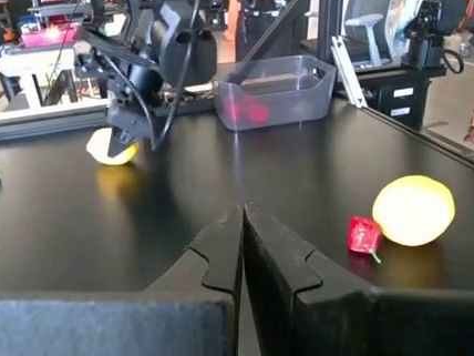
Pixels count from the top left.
Q1. Would the yellow lemon seen at column 414, row 205 make it through a 8 cm-wide passage?
A1. Yep.

Q2. In this picture, how far from the camera is the small red pepper seen at column 366, row 232? Use a full sentence.
A2. In camera coordinates, the small red pepper seen at column 366, row 232 has a depth of 30.6 cm.

Q3. How far does the yellow lemon seen at column 414, row 205 lie from the point of view of this shot? Use a full sentence.
A3. The range from the camera to the yellow lemon seen at column 414, row 205 is 29.9 cm.

